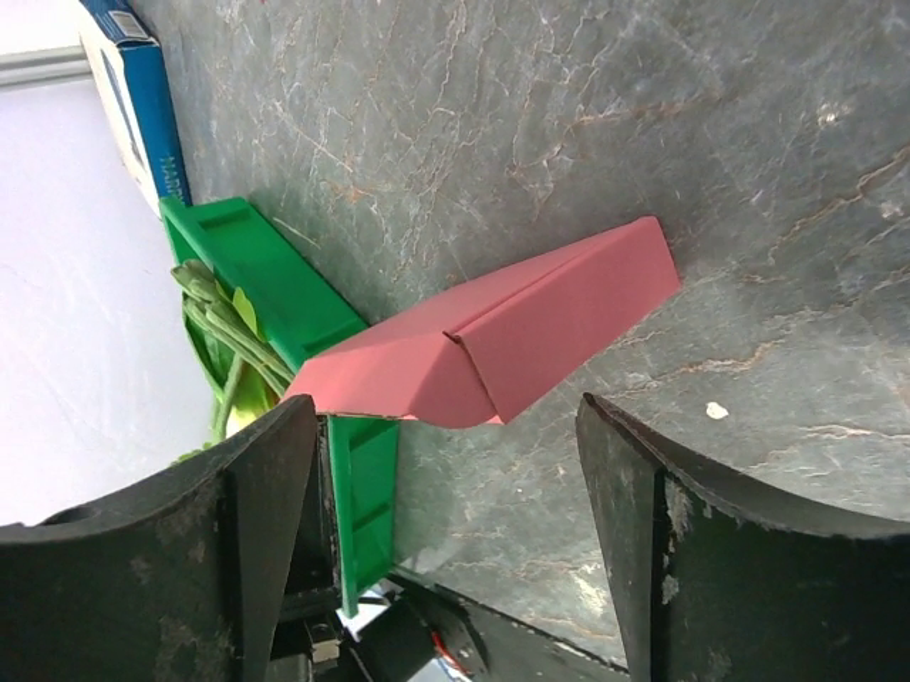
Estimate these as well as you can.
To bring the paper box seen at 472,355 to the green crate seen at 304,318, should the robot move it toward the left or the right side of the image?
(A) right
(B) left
(B)

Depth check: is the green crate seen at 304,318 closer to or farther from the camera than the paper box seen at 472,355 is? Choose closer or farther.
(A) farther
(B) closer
(A)

